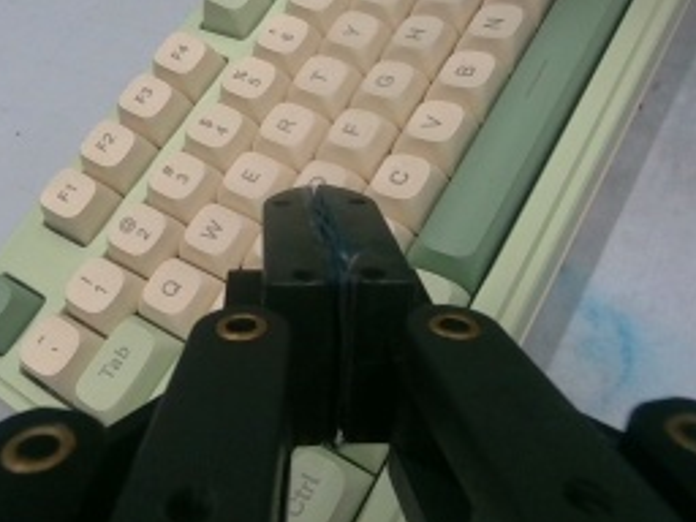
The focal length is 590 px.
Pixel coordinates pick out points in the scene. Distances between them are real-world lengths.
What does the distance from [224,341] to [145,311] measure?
8.0cm

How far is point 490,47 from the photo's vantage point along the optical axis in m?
0.169

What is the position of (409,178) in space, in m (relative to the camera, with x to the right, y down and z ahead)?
(0.015, -0.021, 0.151)

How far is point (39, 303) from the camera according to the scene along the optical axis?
0.513 ft

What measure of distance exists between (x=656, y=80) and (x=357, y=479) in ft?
0.486

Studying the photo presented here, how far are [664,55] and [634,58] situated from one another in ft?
0.104

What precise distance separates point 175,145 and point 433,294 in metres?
0.091

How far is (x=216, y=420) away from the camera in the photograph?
0.199 ft

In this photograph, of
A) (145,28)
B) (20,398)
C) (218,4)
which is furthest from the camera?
(145,28)

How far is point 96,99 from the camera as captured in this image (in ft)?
0.791

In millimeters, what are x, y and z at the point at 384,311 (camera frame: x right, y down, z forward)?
(5, 7, 85)

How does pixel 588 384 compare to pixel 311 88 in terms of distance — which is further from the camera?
pixel 311 88

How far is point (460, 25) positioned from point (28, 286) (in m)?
0.147

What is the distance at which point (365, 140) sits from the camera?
15.9 centimetres

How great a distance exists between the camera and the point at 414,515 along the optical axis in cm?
8.0

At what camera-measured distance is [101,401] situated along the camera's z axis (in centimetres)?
13.4

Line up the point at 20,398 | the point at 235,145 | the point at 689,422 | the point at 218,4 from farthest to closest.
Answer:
the point at 218,4
the point at 235,145
the point at 20,398
the point at 689,422

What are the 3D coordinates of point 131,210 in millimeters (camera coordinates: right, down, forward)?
(-60, -14, 157)

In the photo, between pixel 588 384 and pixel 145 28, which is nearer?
pixel 588 384

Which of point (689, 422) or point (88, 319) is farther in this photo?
point (88, 319)

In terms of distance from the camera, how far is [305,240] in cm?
9.7

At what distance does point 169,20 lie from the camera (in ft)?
0.844

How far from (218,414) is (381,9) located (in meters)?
0.155
